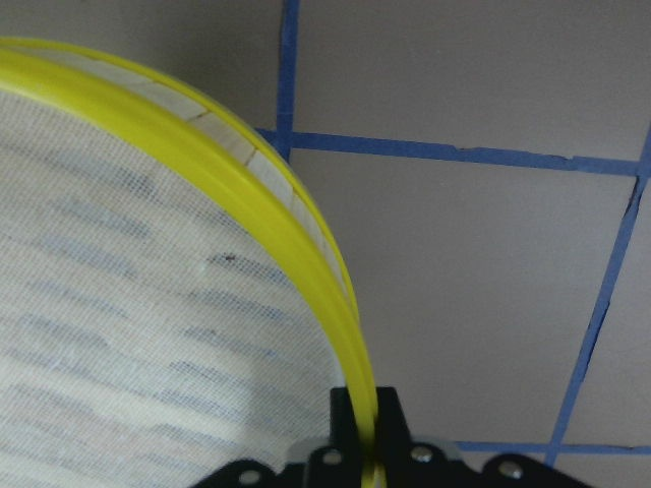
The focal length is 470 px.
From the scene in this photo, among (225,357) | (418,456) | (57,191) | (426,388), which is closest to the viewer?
(418,456)

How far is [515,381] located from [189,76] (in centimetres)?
31.8

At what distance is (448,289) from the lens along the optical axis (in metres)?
0.33

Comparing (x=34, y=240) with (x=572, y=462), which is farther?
(x=572, y=462)

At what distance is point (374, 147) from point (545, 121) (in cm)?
10.8

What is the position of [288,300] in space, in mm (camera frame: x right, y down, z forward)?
(-14, 19, 152)

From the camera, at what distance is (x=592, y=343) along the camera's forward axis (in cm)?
35.5

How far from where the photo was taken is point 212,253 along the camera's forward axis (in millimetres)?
146

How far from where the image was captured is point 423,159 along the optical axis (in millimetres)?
299

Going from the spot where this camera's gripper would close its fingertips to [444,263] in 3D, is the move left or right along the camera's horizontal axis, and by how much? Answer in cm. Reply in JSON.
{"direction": "right", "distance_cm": 6.7}

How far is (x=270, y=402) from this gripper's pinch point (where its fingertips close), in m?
0.03

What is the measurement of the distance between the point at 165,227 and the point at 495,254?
24.5 centimetres

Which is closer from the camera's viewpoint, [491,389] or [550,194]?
[550,194]

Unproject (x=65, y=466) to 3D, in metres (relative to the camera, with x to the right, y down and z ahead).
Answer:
(-0.097, 0.082, 0.170)

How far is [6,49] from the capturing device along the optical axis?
10.1cm

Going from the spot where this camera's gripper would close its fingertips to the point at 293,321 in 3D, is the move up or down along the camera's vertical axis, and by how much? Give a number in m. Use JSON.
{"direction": "up", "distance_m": 0.033}

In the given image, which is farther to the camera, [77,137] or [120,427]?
[120,427]

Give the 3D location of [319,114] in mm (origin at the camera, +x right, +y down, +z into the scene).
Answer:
(-7, -77, 287)

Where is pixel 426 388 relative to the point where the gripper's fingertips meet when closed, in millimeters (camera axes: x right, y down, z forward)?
(63, 54, 203)

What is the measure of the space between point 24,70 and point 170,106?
32 mm

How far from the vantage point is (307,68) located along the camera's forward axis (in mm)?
277

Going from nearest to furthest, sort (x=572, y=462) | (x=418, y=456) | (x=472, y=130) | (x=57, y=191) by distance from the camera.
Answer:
(x=418, y=456) < (x=57, y=191) < (x=472, y=130) < (x=572, y=462)

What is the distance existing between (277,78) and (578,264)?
0.789 ft

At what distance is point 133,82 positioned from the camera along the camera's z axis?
0.12m

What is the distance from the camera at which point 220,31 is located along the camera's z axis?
268mm

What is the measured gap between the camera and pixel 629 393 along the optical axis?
0.38 meters

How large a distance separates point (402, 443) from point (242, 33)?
237mm
